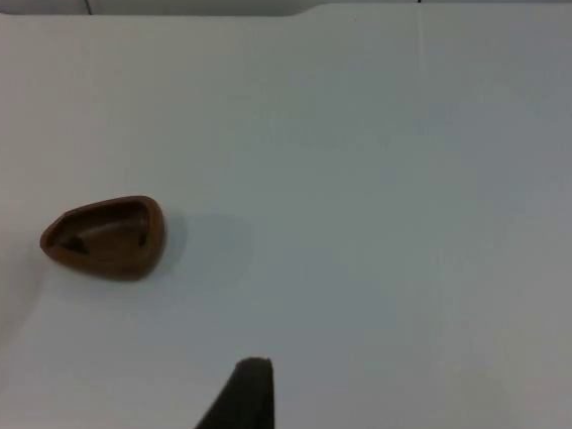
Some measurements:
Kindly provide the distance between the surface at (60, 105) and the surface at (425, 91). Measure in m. 0.367 m
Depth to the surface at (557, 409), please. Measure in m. 0.394 m
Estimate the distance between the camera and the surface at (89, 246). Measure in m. 0.492 m
